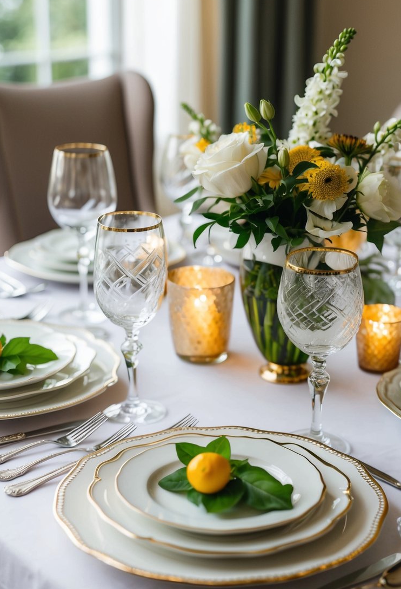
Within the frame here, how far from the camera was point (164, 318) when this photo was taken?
1219mm

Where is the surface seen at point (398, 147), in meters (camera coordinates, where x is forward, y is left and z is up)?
(0.94, -0.26, 0.19)

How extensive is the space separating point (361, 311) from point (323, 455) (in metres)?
0.16

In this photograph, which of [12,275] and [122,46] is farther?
[122,46]

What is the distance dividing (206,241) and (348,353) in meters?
0.56

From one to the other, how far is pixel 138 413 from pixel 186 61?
8.04 ft

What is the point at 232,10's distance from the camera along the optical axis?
3.10 meters

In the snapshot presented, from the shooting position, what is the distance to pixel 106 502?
2.17 feet

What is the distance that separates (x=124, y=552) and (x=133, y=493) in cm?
6

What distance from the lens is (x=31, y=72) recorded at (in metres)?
2.94

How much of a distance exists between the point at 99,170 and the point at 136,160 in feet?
3.04

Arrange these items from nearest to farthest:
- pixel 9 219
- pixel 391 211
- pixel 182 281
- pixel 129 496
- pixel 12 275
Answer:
pixel 129 496 < pixel 391 211 < pixel 182 281 < pixel 12 275 < pixel 9 219

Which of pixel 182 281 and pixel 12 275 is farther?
pixel 12 275

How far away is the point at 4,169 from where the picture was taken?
1842 millimetres

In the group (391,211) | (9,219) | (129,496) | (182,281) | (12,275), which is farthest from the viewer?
(9,219)

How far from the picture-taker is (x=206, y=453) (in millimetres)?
656

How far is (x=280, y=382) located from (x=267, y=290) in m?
0.13

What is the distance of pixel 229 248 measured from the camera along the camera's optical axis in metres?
1.45

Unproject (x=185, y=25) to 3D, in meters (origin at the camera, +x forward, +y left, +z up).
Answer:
(3.00, 0.06, 1.12)

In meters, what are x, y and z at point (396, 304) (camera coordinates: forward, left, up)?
(1.30, -0.35, -0.02)

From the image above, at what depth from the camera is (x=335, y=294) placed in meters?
0.76

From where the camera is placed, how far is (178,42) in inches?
118

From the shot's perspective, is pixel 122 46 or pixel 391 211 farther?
pixel 122 46
